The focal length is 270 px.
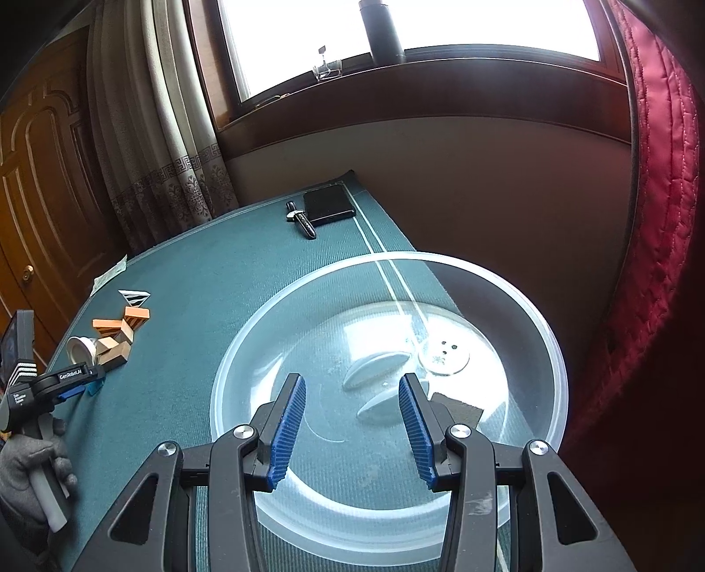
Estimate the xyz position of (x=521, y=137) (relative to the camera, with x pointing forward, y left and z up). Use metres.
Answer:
(0.327, -0.285, 0.294)

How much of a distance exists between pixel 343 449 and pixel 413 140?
516mm

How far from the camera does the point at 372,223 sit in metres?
0.364

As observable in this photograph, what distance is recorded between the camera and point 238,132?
0.609m

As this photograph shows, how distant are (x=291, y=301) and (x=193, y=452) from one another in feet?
0.550

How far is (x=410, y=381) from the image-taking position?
110mm

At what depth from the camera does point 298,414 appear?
0.106 metres

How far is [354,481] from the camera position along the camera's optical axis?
0.442 feet

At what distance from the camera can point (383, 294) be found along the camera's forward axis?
0.820 ft

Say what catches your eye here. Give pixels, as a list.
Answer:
- clear bowl [551, 339]

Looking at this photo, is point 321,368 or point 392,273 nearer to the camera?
point 321,368

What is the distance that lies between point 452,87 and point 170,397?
59.1cm

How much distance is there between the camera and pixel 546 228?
0.403 meters

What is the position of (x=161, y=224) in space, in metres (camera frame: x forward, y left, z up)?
(0.802, 0.724, 0.322)

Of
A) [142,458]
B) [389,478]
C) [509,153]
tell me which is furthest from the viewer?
[509,153]

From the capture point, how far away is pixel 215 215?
0.776 m

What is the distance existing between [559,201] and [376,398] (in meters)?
0.475

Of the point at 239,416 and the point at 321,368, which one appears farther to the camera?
the point at 321,368
